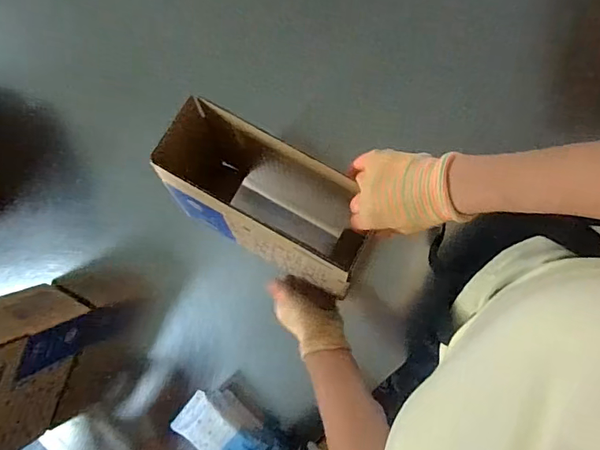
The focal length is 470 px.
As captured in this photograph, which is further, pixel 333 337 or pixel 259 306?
pixel 259 306

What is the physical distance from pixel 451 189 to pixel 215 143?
30.7 cm

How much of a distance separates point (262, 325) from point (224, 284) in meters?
0.088

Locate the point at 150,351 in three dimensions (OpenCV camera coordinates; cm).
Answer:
(-22.7, 19.9, 77.7)

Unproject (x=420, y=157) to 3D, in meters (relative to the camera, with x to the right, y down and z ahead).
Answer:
(0.119, -0.066, 0.448)

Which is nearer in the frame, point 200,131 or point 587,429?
point 587,429

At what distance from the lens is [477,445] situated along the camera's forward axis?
21.6 centimetres

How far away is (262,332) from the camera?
747 mm

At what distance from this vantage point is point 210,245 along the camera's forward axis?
740mm

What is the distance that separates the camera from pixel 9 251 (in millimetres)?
846

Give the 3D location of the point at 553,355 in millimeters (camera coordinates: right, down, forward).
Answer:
(119, 61, 210)

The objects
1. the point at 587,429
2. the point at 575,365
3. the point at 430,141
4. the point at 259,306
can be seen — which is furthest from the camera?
the point at 430,141

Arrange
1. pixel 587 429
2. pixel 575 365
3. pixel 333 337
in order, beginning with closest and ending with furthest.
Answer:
pixel 587 429 → pixel 575 365 → pixel 333 337

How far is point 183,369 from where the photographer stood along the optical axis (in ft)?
2.533

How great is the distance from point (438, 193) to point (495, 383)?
21.9cm

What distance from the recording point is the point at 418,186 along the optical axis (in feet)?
1.406

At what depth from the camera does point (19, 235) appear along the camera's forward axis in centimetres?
85.0

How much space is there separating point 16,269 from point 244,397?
428 millimetres

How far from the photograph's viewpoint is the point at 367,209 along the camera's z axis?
461 millimetres

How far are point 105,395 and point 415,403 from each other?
0.858 metres

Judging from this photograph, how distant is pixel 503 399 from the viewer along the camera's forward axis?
219mm

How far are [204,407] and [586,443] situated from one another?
2.090 feet

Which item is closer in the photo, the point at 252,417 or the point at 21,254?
the point at 252,417
